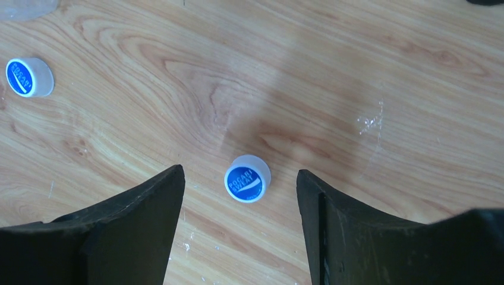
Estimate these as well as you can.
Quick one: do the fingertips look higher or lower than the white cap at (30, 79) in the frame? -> In the frame, the fingertips appear lower than the white cap at (30, 79).
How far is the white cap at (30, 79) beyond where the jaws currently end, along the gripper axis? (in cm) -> Looks like 7.7 centimeters.
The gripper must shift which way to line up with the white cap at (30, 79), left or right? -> Looks like left.
